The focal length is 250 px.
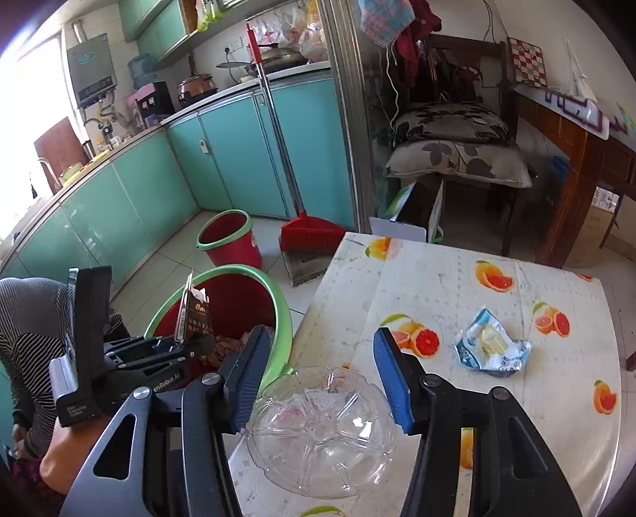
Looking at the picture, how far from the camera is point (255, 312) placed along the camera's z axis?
434mm

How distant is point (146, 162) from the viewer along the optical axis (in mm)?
1154

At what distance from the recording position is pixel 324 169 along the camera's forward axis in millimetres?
946

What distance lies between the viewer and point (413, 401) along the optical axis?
0.068 meters

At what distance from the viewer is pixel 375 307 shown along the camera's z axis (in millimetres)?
319

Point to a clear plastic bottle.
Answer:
[318,434]

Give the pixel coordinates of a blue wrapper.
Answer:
(491, 346)

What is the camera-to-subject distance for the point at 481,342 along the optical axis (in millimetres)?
242

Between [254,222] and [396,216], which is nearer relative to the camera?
[396,216]

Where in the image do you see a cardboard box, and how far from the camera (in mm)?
[413, 215], 687 mm

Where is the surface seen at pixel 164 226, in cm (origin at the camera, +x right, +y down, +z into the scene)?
(-105.5, -29.0, 142.0)

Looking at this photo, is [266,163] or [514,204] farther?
[266,163]

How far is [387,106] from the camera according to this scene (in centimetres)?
69.3

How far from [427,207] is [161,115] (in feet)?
5.659

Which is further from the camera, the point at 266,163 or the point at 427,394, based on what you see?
the point at 266,163

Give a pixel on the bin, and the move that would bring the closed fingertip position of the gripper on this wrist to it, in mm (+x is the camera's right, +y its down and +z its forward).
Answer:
[278, 302], offset (-53, 7, 182)

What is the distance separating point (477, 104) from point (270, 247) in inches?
45.71

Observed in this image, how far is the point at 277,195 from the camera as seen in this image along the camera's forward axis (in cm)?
118.9

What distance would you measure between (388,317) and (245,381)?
0.825ft

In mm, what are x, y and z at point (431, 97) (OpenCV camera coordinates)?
(522, -789, 840)

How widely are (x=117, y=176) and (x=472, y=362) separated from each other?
1.703 meters
